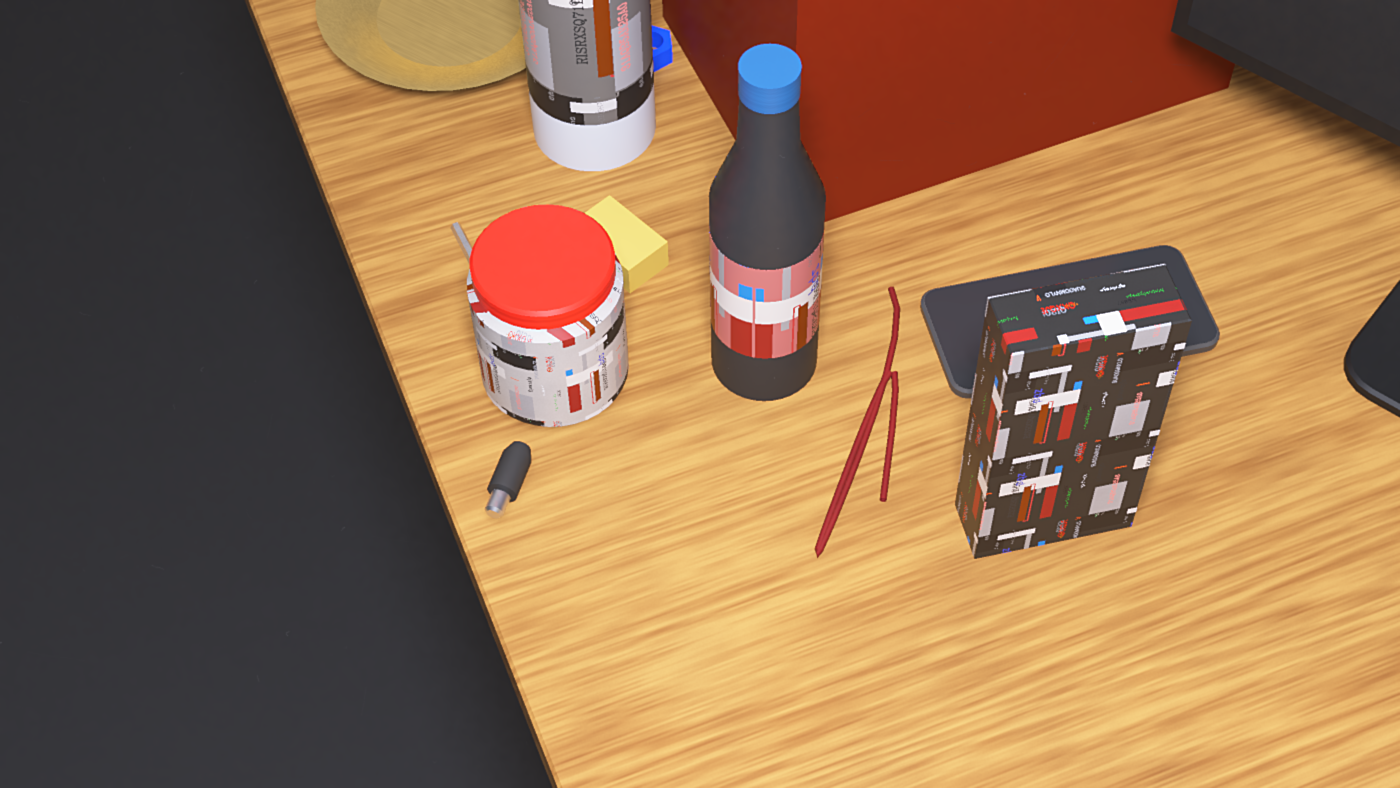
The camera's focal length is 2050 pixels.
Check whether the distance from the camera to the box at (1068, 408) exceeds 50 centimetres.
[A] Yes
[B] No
[A] Yes
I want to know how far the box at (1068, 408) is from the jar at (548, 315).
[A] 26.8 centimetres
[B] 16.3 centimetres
[A] 26.8 centimetres
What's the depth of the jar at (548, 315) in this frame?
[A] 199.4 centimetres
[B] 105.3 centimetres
[B] 105.3 centimetres
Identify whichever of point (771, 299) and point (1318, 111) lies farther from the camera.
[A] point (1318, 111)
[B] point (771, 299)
[A] point (1318, 111)
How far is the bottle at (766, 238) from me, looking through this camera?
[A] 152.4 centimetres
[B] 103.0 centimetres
[B] 103.0 centimetres
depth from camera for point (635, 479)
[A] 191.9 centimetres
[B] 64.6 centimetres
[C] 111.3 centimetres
[C] 111.3 centimetres
